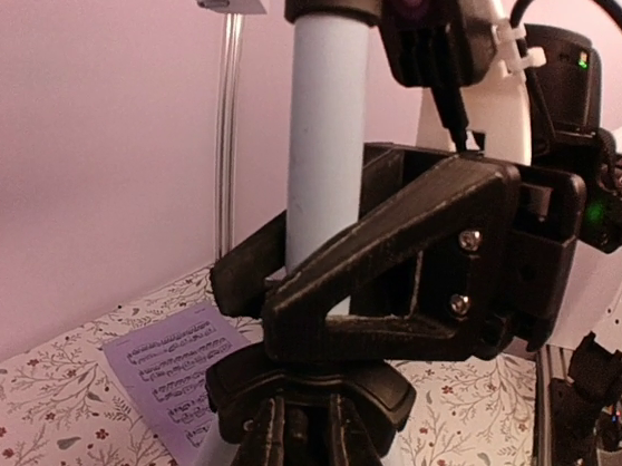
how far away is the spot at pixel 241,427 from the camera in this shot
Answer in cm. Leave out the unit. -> 9.9
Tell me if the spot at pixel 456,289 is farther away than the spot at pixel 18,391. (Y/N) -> N
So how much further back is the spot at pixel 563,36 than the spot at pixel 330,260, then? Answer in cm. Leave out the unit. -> 5.3
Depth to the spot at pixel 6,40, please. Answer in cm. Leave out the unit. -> 35.2
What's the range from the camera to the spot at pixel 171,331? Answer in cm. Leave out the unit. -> 58.7
